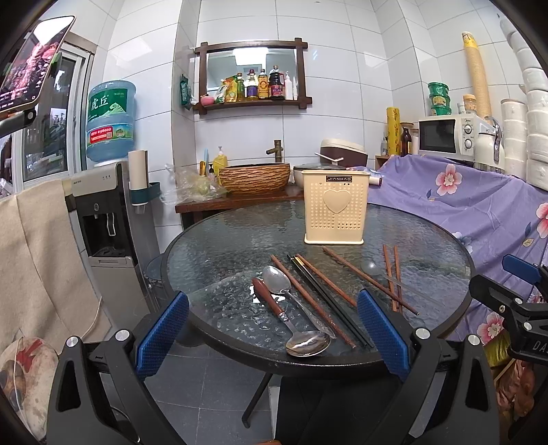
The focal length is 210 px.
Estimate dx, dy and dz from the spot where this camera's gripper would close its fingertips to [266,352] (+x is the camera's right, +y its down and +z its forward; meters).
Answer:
(-0.007, 0.095, 0.067)

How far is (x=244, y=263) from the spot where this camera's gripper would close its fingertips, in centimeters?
27.3

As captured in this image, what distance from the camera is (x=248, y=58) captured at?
1090 mm

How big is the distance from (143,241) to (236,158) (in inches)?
31.28

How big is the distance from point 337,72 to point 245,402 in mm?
2014

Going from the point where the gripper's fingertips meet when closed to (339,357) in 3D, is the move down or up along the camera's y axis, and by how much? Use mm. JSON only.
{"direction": "down", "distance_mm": 95}

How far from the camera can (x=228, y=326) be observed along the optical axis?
0.240m

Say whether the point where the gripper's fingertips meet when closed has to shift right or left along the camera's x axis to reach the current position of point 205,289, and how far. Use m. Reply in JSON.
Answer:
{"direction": "left", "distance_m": 0.109}

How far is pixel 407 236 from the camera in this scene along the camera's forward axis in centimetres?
46.8

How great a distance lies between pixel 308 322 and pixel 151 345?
0.211 meters

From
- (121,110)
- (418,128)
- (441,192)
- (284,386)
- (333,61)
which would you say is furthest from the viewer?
(333,61)

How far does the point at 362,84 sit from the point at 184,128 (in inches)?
51.07

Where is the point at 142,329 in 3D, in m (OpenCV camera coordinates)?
(-0.055, 0.042, 0.069)

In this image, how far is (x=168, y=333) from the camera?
0.080 meters

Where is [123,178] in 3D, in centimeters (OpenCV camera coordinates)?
(-62.8, -21.8, 69.7)

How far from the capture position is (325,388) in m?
0.251

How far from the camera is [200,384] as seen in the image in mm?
724

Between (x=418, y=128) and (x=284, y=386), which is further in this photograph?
(x=418, y=128)

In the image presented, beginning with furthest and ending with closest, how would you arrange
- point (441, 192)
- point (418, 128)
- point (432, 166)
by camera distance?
point (418, 128), point (432, 166), point (441, 192)

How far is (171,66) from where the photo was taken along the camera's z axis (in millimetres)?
741

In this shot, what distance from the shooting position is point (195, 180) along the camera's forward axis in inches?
39.37

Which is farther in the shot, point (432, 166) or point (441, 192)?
point (432, 166)

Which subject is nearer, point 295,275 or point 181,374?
point 295,275

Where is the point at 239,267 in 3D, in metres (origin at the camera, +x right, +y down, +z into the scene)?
(-0.063, 0.068, 0.384)

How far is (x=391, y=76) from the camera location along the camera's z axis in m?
1.129

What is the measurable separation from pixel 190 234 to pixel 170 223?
571 mm

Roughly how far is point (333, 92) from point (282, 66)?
0.400 meters
